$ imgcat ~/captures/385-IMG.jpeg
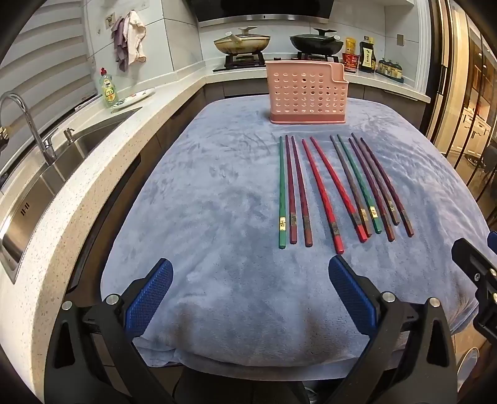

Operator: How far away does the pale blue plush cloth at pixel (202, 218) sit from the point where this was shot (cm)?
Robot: The pale blue plush cloth at pixel (202, 218) is at a depth of 24 cm.
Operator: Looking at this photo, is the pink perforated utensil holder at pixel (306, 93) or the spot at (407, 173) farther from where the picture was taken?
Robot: Comparing the pink perforated utensil holder at pixel (306, 93) with the spot at (407, 173), the object at greater depth is the pink perforated utensil holder at pixel (306, 93).
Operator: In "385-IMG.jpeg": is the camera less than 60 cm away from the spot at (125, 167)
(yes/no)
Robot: yes
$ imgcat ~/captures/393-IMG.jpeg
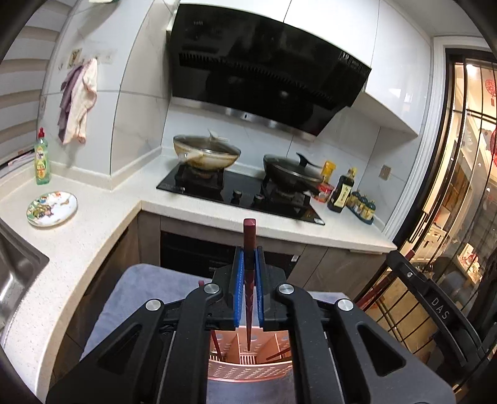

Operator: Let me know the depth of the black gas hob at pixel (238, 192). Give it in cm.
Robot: The distance from the camera to the black gas hob at pixel (238, 192) comes out to 78 cm.
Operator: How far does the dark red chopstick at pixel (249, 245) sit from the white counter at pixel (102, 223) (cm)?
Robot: In the real scene, the white counter at pixel (102, 223) and the dark red chopstick at pixel (249, 245) are separated by 51 cm, point to point.
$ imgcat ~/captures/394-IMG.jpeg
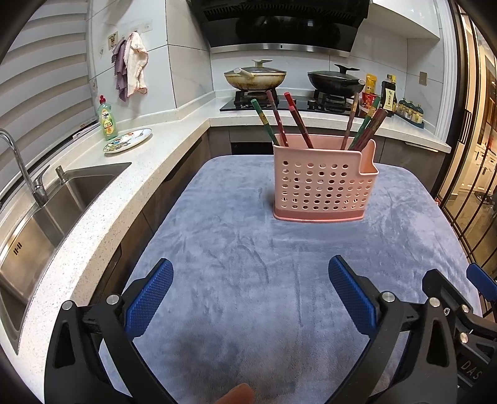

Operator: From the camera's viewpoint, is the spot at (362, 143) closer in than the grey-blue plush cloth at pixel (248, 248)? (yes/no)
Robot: yes
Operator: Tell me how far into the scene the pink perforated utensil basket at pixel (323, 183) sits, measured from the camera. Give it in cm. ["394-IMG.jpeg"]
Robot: The pink perforated utensil basket at pixel (323, 183) appears at a camera distance of 28 cm.
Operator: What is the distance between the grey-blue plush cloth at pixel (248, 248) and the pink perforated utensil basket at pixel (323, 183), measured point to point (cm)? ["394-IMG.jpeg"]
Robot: The distance of the grey-blue plush cloth at pixel (248, 248) from the pink perforated utensil basket at pixel (323, 183) is about 16 cm.
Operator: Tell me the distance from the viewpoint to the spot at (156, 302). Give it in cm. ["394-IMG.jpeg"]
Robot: The spot at (156, 302) is at a depth of 8 cm.
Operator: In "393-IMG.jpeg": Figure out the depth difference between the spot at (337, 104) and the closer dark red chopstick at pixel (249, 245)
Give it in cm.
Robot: With the dark red chopstick at pixel (249, 245) set to zero depth, the spot at (337, 104) sits at 69 cm.
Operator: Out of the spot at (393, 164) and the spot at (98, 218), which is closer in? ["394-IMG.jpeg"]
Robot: Of the spot at (393, 164) and the spot at (98, 218), the camera is closer to the spot at (98, 218).
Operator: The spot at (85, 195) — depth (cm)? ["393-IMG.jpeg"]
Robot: The estimated depth of the spot at (85, 195) from the camera is 48 cm.
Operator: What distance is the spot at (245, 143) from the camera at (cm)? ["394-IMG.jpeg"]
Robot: The camera depth at the spot at (245, 143) is 78 cm.
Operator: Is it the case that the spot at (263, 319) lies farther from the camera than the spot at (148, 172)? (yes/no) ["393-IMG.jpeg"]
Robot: no
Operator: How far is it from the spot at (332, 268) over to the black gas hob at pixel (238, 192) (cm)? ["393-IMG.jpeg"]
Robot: The distance separating the spot at (332, 268) and the black gas hob at pixel (238, 192) is roughly 59 cm.
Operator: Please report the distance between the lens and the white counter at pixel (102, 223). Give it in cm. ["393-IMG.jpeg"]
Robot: The white counter at pixel (102, 223) appears at a camera distance of 41 cm.
